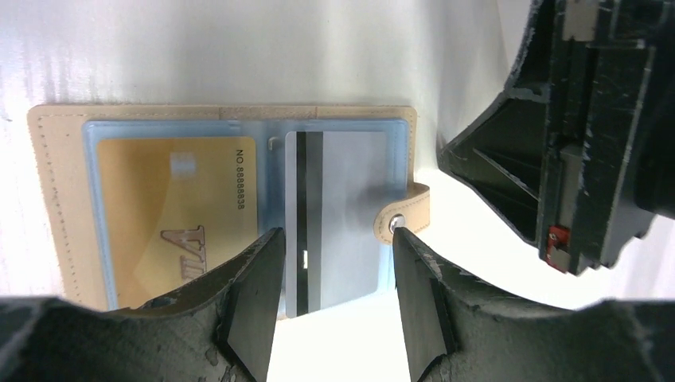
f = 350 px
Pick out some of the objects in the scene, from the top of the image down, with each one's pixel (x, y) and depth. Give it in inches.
1. beige leather card holder: [56, 130]; 4.5 in
2. gold plastic card: [176, 210]; 5.2 in

